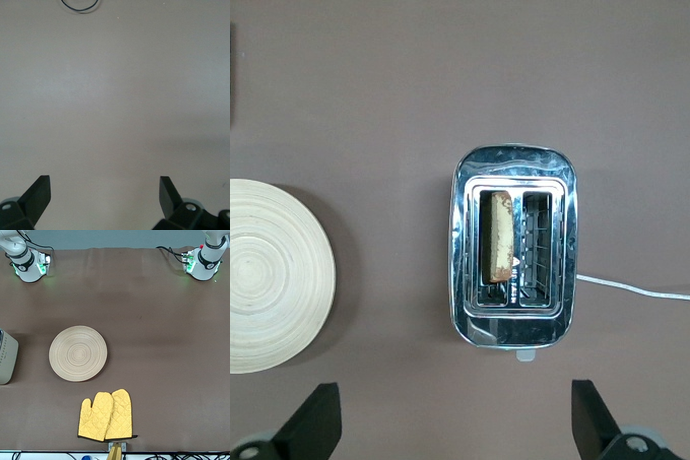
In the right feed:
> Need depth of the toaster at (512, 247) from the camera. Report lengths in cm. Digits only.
44.1
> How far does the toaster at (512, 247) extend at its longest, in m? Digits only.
0.248
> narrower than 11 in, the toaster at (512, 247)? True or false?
True.
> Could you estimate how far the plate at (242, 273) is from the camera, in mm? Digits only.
630
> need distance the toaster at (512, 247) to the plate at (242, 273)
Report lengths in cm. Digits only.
46.3
